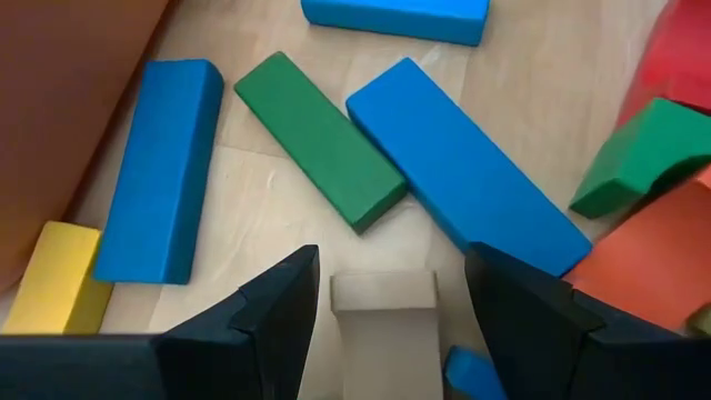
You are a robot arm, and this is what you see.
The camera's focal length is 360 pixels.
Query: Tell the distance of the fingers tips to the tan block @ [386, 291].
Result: 0.8 centimeters.
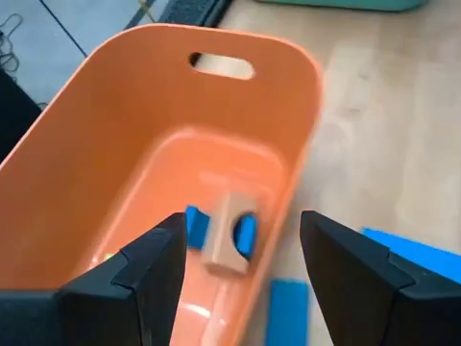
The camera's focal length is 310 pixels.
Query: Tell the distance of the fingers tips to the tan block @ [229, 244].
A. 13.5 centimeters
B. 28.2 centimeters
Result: A. 13.5 centimeters
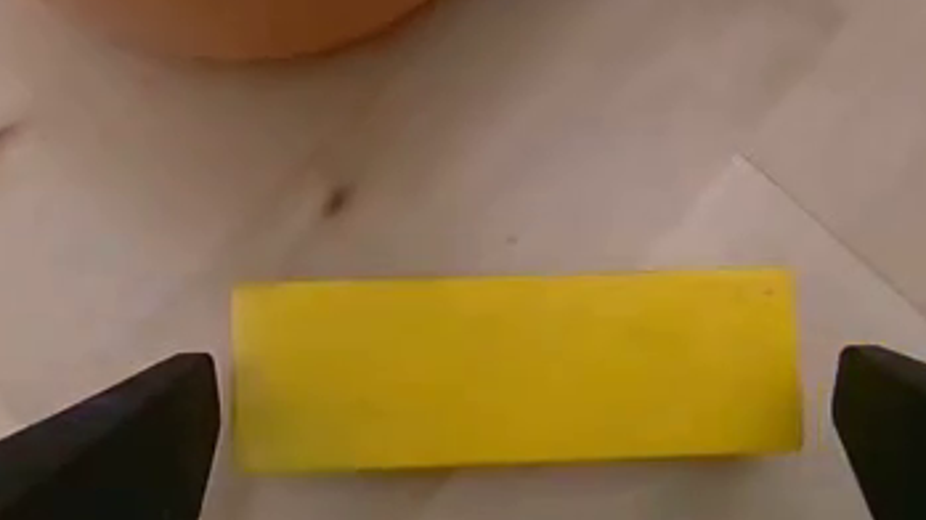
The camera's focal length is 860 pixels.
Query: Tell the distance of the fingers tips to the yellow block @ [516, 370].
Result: 0.4 centimeters.
